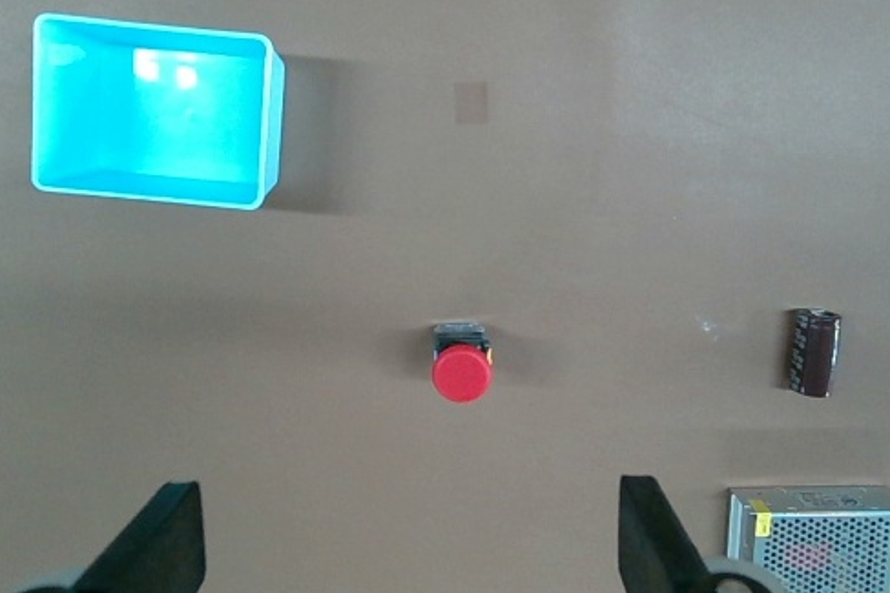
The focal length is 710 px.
### Find the true width of the red cap.
1: 2 cm
2: 1 cm
3: 4 cm
4: 6 cm
3

### Could you estimate how far the red cap is from the camera?
1: 435 cm
2: 46 cm
3: 97 cm
4: 206 cm
2

### How much distance separates the camera from the blue bin?
1: 30 cm
2: 50 cm
2

